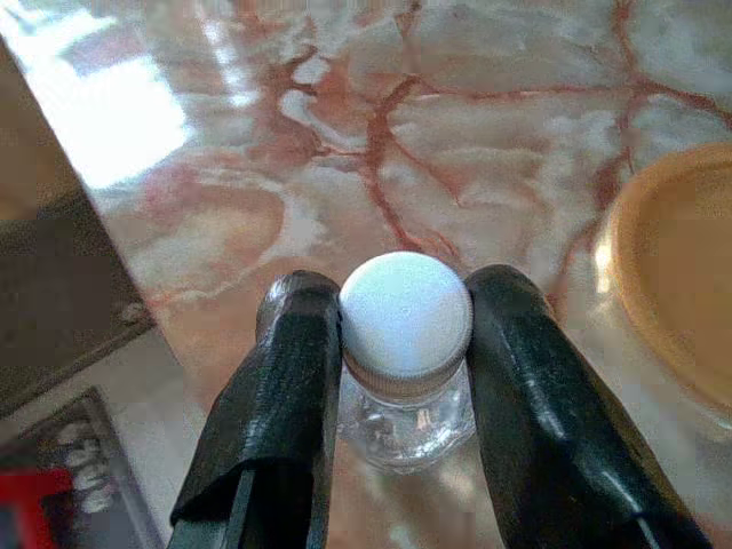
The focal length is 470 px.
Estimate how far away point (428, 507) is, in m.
0.180
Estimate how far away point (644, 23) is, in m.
0.318
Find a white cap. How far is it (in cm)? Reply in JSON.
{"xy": [405, 303], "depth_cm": 9.2}
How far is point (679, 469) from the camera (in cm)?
17.9
